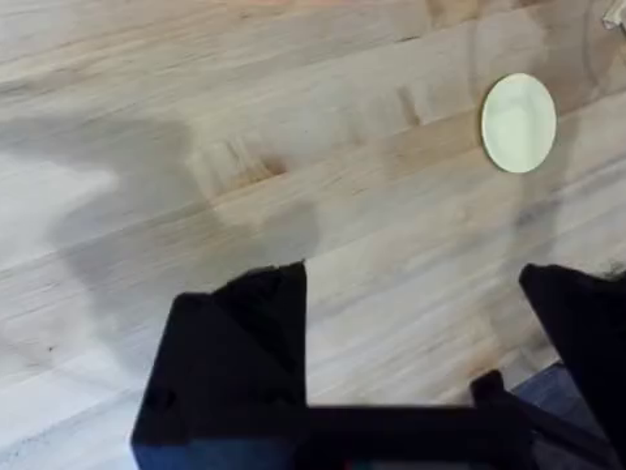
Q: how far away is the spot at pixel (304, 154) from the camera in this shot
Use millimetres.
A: 472 millimetres
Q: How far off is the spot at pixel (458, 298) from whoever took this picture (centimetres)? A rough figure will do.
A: 56 centimetres
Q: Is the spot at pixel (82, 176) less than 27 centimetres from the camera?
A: no
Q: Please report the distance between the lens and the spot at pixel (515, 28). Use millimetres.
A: 560 millimetres
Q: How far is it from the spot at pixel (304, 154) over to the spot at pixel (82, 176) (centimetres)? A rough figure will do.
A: 20 centimetres
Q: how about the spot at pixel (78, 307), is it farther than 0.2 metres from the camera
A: yes
